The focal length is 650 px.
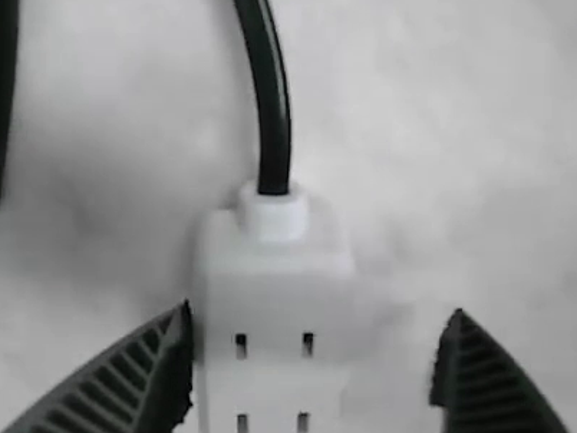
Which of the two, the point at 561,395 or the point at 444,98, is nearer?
the point at 444,98

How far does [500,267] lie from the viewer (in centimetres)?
14.0

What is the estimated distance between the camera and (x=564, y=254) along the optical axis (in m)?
0.139

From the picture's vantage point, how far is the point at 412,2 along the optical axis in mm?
107

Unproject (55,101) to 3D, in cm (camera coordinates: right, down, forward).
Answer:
(-4.2, -2.1, 11.3)

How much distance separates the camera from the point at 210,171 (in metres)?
0.123

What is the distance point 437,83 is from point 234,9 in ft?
0.123

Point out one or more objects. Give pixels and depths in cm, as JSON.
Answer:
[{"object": "outlet block", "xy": [274, 326], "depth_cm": 11.7}]

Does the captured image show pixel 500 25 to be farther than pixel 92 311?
No

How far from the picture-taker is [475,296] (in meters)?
0.144

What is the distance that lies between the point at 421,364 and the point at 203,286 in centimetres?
6.5

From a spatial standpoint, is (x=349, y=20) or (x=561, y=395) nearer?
(x=349, y=20)

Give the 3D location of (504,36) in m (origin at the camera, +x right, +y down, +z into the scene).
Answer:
(0.036, -0.030, 0.111)

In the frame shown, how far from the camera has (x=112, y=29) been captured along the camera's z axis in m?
0.107

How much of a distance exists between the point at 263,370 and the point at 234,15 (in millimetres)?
65

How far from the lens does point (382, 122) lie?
0.119 m

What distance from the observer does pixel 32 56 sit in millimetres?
108

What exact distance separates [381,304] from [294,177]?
38 mm
